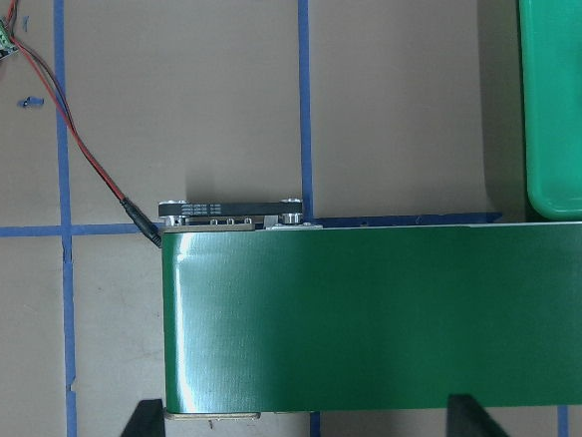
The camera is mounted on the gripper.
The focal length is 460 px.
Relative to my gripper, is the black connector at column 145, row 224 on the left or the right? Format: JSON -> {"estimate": "left"}
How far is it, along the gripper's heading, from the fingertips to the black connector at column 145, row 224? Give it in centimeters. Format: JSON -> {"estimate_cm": 29.4}
